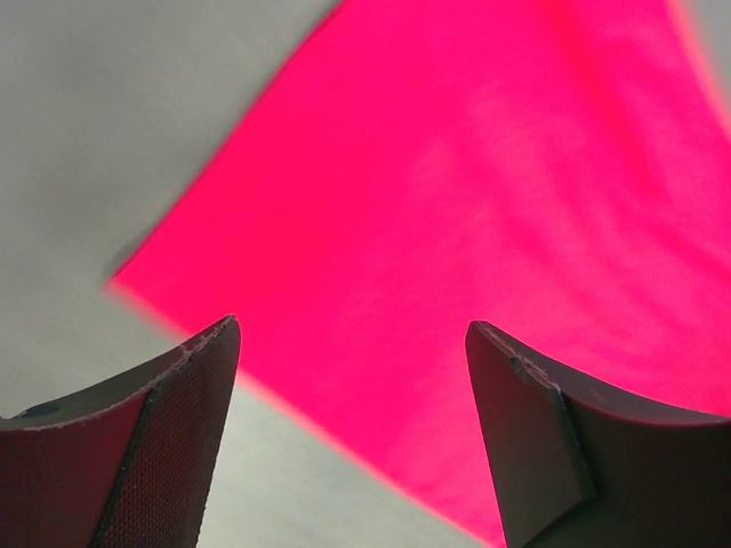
The depth at the spot at <217, 482> is 23.3 centimetres.
The spot at <78, 429> sits 6.4 centimetres from the camera.
Relative to the camera, the spot at <459, 457> is deeper than the spot at <637, 504> by 25.1 centimetres.
The camera is separated from the spot at <181, 182> by 20.0 centimetres.
Between the spot at <18, 280> and the spot at <438, 62>, the greater distance from the camera belongs to the spot at <438, 62>.
The 3D distance between the spot at <438, 62> and the spot at <459, 457> comes to 25.7 centimetres.
